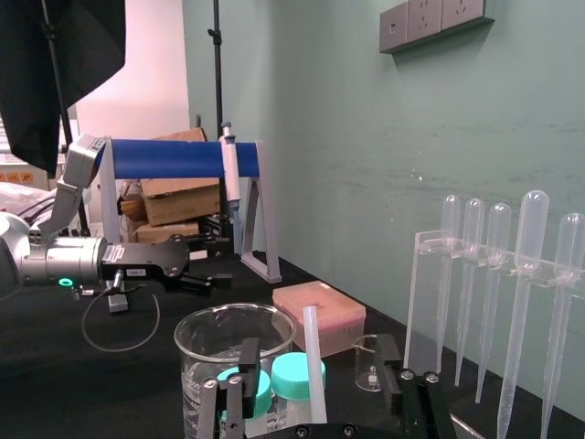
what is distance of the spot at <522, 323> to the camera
0.239 m
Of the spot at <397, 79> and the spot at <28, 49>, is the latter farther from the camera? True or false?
True
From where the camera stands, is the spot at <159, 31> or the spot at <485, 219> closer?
The spot at <485, 219>
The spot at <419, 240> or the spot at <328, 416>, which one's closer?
The spot at <419, 240>
